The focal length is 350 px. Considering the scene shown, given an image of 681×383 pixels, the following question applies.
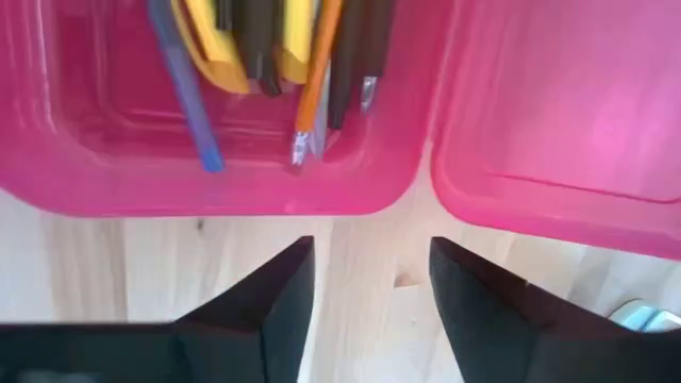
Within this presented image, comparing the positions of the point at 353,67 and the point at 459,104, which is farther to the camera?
the point at 459,104

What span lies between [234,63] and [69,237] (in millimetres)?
90

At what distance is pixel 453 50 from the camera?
0.166 m

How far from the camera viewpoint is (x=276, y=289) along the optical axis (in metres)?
0.067

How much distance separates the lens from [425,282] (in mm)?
212

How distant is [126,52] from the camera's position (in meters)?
0.114

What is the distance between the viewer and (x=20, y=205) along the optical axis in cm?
11.6

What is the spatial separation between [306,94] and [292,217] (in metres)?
0.060

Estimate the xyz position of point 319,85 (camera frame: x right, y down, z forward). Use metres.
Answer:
(-0.007, -0.038, 0.124)

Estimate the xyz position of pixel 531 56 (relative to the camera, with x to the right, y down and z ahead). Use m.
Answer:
(0.105, -0.073, 0.187)

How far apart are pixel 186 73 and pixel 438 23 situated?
11.1cm

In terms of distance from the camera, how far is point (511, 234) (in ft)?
0.760

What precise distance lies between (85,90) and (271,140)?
0.209ft

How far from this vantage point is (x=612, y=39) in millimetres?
207

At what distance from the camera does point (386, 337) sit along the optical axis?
0.703 ft

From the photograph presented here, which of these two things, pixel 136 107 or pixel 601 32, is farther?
pixel 601 32

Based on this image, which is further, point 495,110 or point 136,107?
point 495,110

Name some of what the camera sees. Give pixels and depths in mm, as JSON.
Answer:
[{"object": "blue pen", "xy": [186, 90], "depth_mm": 115}]
